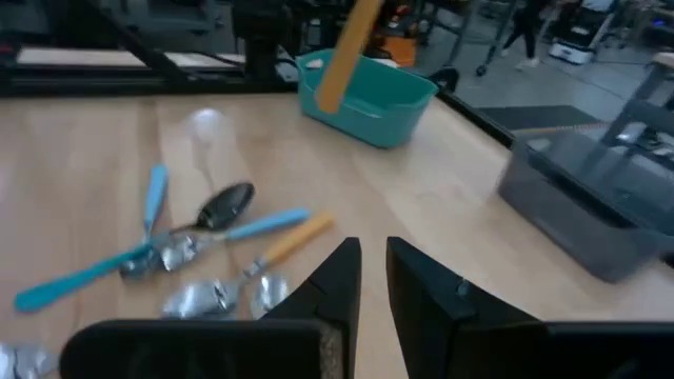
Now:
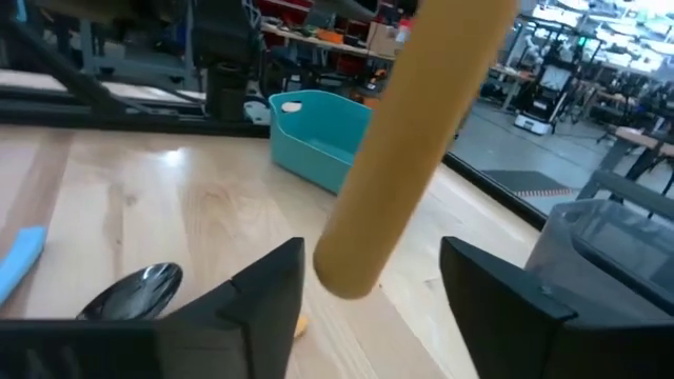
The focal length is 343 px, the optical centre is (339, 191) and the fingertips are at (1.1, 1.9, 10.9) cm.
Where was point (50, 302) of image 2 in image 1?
[182, 207]
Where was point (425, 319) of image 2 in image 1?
[413, 217]
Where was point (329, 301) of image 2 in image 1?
[346, 203]
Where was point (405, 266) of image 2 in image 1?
[404, 184]
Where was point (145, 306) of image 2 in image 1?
[237, 203]
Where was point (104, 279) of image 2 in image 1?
[206, 193]
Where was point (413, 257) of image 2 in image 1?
[411, 178]
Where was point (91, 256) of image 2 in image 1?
[194, 181]
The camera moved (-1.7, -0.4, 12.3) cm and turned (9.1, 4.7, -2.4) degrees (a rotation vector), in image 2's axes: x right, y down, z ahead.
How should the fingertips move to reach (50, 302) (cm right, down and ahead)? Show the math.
Match in image 1: (182, 207)
Lens distortion: small
Without the rotation = (182, 207) rotated by (-9.1, -4.7, 2.4) degrees = (141, 257)
Shift in x = 141 - 50 = 91 px
Pixels from centre = 141 - 339 = -198 px
Depth = (focal length * move right - pixels from centre * move ahead) / shift = (343 * (-1.7) - (-198) * 12.3) / 91 = (-583.1 - (-2435.4)) / 91 = 1852.3 / 91 = 20.4 cm
Right of the camera ~ -17.5 cm
Down from the camera ~ 6.7 cm
From the fingertips = (right, down, depth) - fingertips = (-17.5, 6.7, 20.4) - (1.1, 1.9, 10.9) = (-18.6, 4.8, 9.5) cm
Would the fingertips close on that exact spot? no
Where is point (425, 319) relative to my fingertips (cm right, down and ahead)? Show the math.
Match in image 1: (413, 217)
Lens distortion: small
Without the rotation = (413, 217) rotated by (-9.1, -4.7, 2.4) degrees = (383, 275)
Shift in y = 275 - 319 = -44 px
Pixels from centre = 275 - 191 = 84 px
Depth = (focal length * move down - pixels from centre * move ahead) / shift = (343 * (-0.4) - 84 * 12.3) / (-44) = (-137.2 - 1033.2) / (-44) = -1170.4 / (-44) = 26.6 cm
Right of the camera = (x - centre x) * depth / focal length = (425 - 339) * 26.6 / 343 = 6.7 cm
Down from the camera = (y - centre y) * depth / focal length = (319 - 191) * 26.6 / 343 = 9.9 cm
From the fingertips = (right, down, depth) - fingertips = (6.7, 9.9, 26.6) - (1.1, 1.9, 10.9) = (5.6, 8.0, 15.7) cm
Would the fingertips close on that exact spot? no
